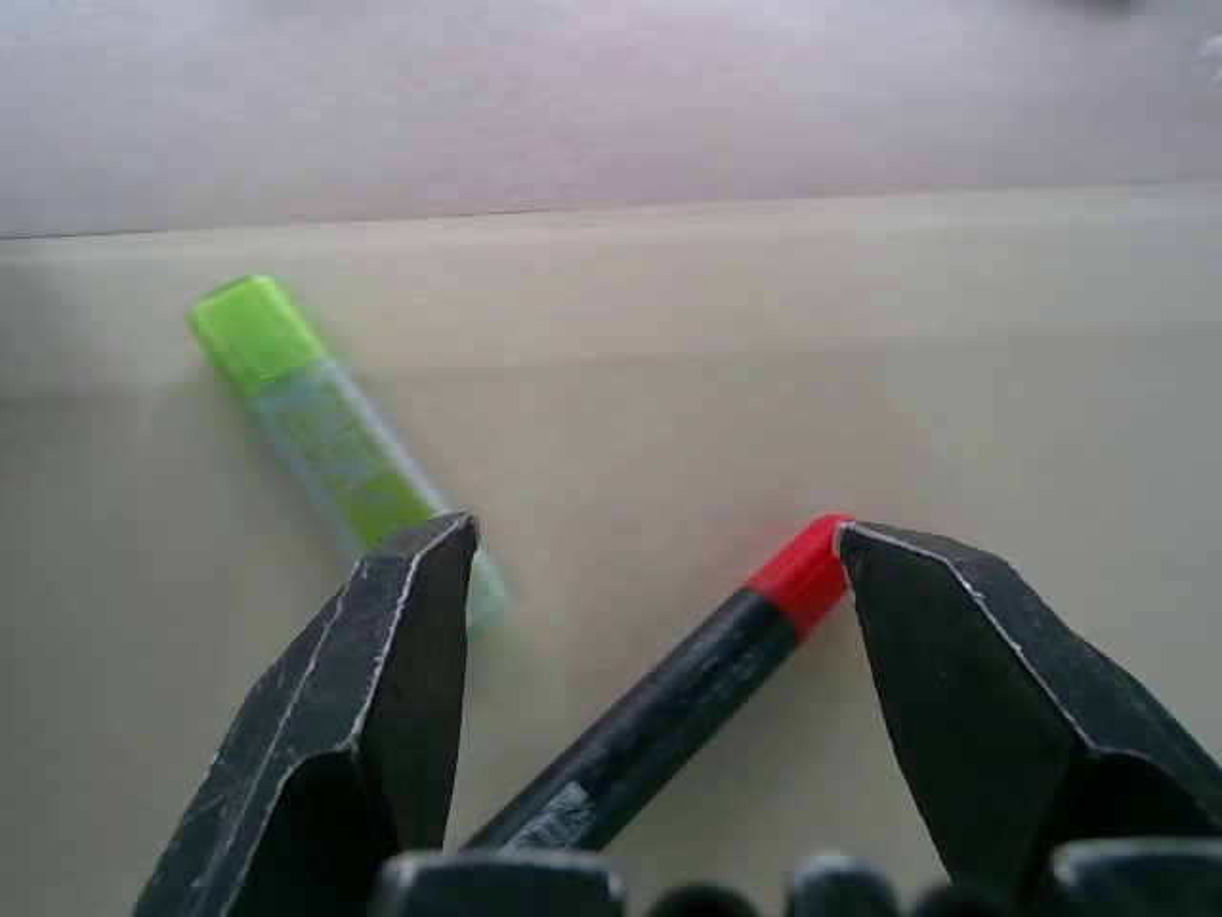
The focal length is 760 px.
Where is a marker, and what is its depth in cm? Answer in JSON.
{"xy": [673, 703], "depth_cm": 14.8}
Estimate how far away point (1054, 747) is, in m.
0.060
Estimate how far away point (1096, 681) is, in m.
0.062
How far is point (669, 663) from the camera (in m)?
0.153
